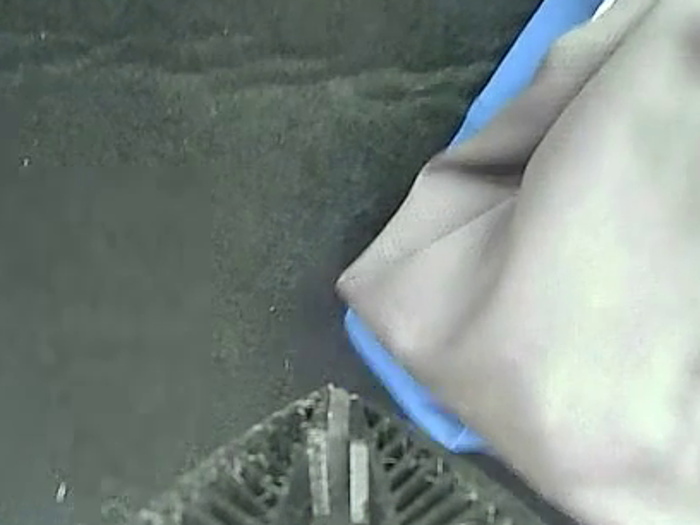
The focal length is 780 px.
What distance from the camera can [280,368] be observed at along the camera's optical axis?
248 millimetres

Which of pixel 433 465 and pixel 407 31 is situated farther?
pixel 407 31

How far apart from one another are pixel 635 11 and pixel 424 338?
0.10m

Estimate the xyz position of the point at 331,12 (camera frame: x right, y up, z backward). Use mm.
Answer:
(-5, 70, -221)

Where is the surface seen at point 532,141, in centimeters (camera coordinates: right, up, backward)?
(4.6, 3.1, -19.8)

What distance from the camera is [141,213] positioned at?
23.4 cm

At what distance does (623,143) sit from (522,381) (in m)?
0.07

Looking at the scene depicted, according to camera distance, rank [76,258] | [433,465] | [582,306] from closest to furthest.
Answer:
[433,465]
[582,306]
[76,258]

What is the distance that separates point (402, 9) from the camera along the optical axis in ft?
0.72

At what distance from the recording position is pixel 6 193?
23.3 cm

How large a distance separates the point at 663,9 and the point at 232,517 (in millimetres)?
159

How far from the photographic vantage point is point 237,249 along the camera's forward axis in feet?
0.78

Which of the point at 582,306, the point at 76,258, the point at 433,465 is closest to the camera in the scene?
the point at 433,465

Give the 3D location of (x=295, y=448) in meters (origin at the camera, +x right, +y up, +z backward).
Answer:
(-0.008, -0.028, -0.114)

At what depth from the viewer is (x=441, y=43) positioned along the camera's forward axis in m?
0.22

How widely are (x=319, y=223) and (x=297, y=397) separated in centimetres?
5.8

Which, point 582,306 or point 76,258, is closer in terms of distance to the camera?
point 582,306

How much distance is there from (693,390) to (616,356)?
0.03 meters

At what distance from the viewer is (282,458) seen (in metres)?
0.11

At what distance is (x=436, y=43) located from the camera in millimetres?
223

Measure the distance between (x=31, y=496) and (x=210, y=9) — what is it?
0.17 meters

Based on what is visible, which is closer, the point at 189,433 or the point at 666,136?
the point at 666,136

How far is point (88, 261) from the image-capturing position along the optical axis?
0.24 meters
